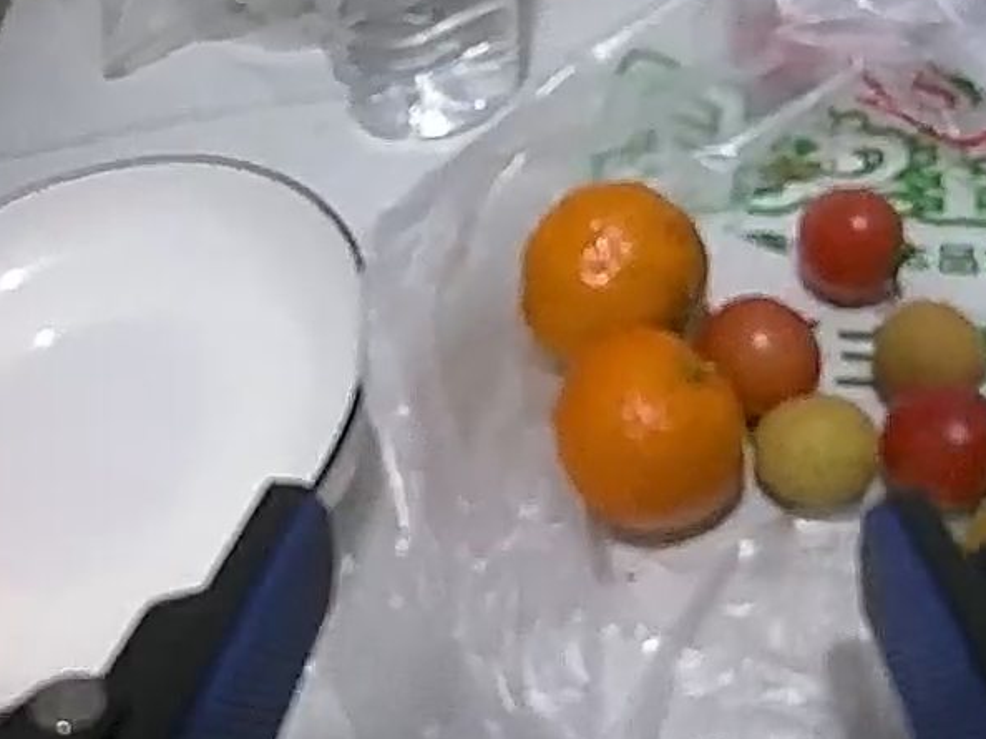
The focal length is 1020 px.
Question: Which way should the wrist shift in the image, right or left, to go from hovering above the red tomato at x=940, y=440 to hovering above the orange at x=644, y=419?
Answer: left

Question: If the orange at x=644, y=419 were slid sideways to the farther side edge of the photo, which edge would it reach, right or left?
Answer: left

